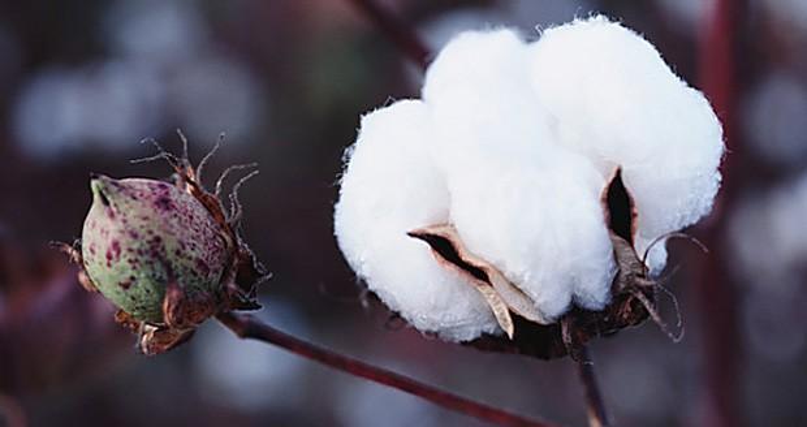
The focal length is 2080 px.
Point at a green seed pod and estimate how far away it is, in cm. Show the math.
Position in the image: (152, 246)
Endpoints: (91, 207), (220, 290)
Apparent size = √((220 − 91)² + (290 − 207)²) = 153 px
Physical size ≈ 3.3 cm
Depth = focal length × physical size / apparent size = 2080 × 3.3 / 153 = 44.9 cm
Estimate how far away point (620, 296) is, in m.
0.455
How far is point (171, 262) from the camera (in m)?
0.450
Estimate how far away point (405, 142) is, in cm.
45.4
